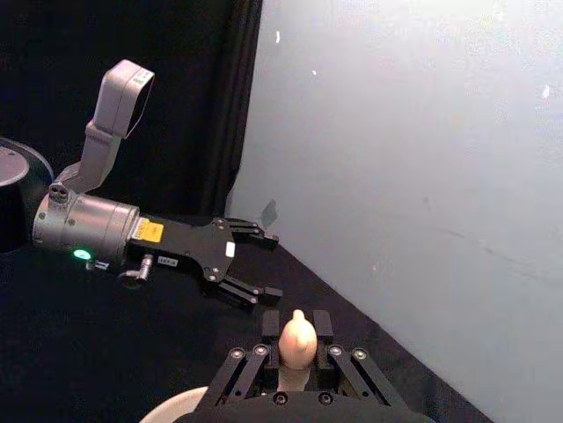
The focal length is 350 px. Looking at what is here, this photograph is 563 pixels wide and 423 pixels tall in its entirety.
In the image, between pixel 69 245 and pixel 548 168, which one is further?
pixel 548 168

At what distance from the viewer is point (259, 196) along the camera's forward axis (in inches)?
34.19

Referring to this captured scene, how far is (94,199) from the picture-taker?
1.013 ft

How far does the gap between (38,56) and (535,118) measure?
0.877 meters

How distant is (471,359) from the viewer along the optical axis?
0.417 metres

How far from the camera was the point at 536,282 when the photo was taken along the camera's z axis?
36.6cm

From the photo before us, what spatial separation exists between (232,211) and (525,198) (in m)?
0.733

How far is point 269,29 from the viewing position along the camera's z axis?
0.853 m

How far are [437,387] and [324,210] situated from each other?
0.341 metres

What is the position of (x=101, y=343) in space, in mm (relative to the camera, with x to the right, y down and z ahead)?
(-190, 140, 367)

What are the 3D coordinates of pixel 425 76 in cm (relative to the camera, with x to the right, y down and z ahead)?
(20.6, -19.1, 48.6)

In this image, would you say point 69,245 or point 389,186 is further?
point 389,186

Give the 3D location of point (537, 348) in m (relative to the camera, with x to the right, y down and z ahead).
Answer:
(0.272, 0.144, 0.362)

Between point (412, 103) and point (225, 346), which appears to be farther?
point (412, 103)

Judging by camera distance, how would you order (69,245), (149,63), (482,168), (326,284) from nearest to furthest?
(69,245), (482,168), (326,284), (149,63)

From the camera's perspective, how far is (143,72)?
24.3cm

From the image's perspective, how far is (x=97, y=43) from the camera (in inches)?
29.71

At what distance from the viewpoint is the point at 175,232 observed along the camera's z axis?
333mm

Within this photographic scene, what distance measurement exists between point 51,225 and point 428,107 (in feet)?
1.538

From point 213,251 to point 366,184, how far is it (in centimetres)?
32.9

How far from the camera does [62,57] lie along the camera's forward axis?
73.2 centimetres

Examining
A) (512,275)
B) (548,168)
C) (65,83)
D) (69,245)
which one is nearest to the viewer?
(69,245)

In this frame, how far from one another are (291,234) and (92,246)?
48.3 cm
